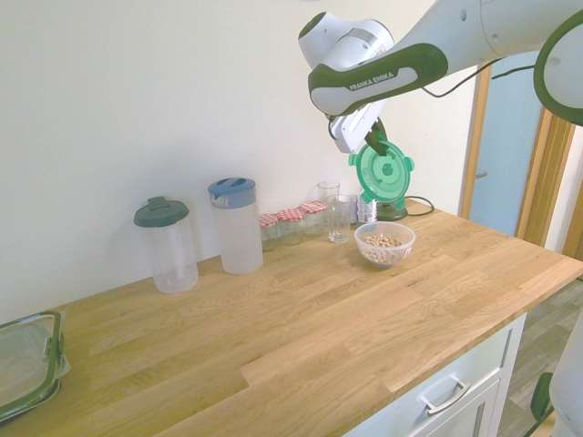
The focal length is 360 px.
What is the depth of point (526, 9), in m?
0.370
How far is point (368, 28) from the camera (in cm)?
60.5
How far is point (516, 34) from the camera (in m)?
0.393
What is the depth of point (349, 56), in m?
0.592
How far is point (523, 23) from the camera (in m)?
0.380
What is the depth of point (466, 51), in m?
0.442
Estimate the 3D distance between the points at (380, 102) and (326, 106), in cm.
24.3
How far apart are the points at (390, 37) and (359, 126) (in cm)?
19.9
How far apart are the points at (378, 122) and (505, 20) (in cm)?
43.6
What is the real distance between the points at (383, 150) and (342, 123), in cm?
16.5
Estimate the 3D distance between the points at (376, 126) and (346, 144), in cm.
11.1
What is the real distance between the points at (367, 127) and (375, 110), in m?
0.045
